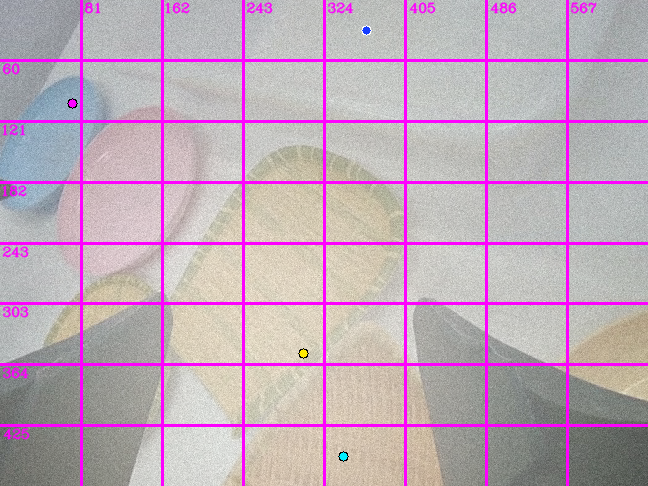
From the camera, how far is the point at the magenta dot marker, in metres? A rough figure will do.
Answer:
About 0.66 m.
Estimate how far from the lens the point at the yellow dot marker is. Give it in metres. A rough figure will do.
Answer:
About 0.34 m.
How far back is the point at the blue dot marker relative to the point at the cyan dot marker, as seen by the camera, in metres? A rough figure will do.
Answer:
About 0.15 m.
